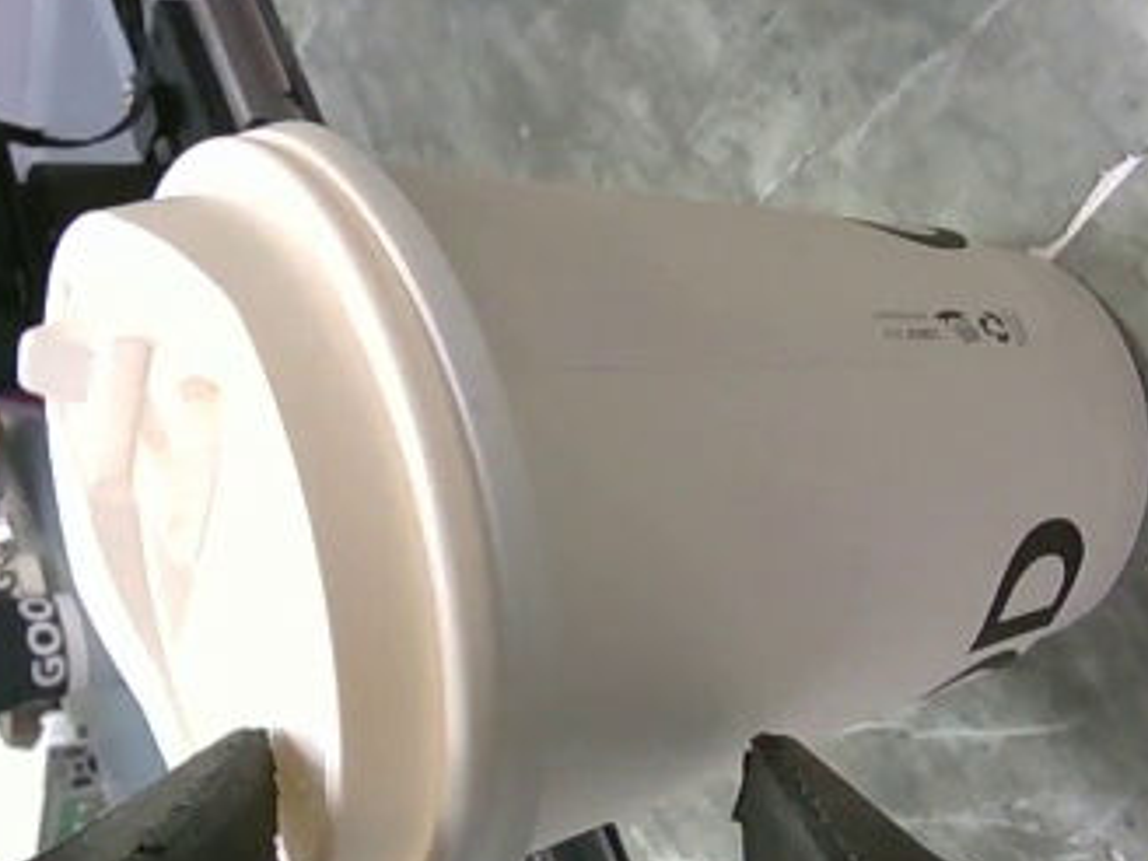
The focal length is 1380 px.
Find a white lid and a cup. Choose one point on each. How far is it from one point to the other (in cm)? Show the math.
White lid: at (281, 537), depth ≈ 12.3 cm
Cup: at (516, 495), depth ≈ 11.8 cm
Gap across the image ≈ 2.1 cm
Depth gap = 12.3 - 11.8 = 0.5 cm
Distance = √(gap across the image² + depth gap²) = √(2.1² + 0.5²) = 2.2 cm
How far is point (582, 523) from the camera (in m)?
0.124
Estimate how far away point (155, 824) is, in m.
0.113
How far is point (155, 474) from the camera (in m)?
0.152
